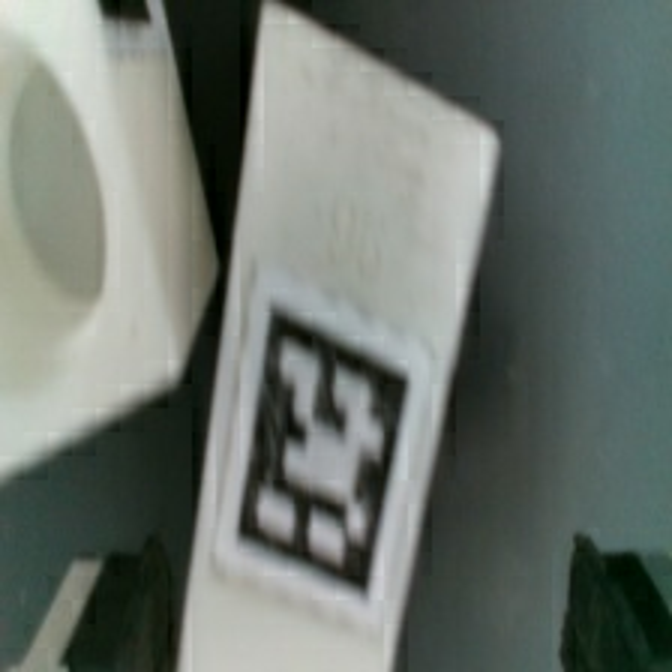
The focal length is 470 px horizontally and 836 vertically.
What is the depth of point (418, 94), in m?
0.059
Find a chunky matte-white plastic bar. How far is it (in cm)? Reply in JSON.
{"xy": [364, 196], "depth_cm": 6.2}
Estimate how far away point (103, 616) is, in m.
0.069
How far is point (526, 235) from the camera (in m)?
0.094
